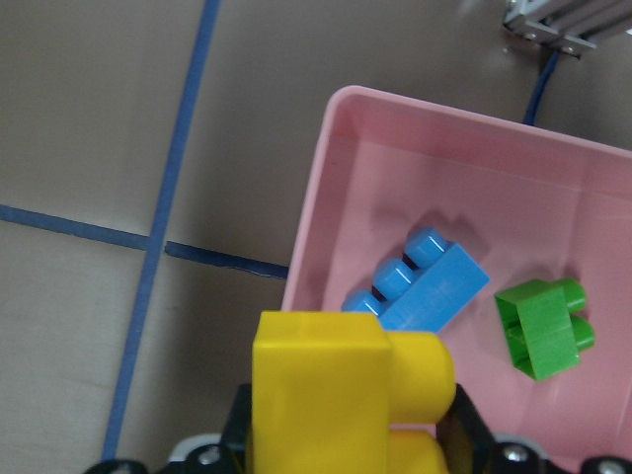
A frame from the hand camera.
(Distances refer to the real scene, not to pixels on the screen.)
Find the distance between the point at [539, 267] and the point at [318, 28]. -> approx. 24.8cm
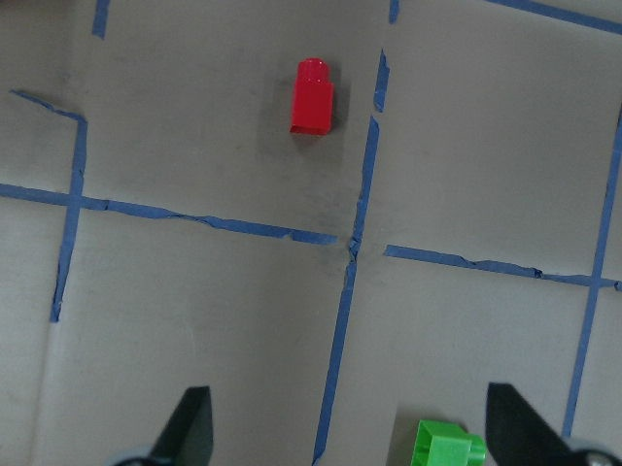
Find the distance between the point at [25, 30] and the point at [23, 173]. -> approx. 11.4cm
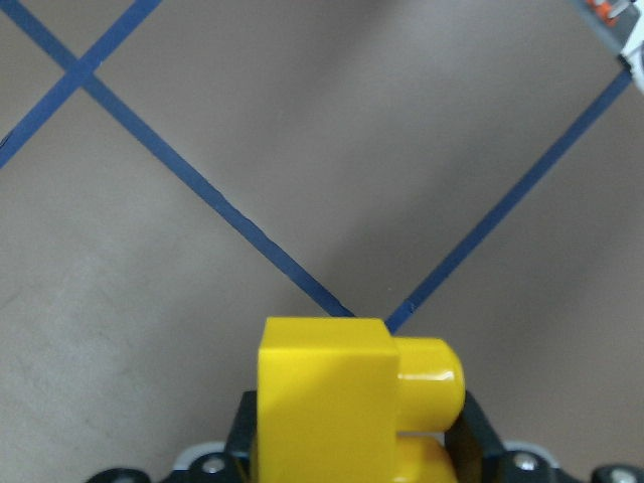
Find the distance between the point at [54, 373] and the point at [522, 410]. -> approx. 29.1cm
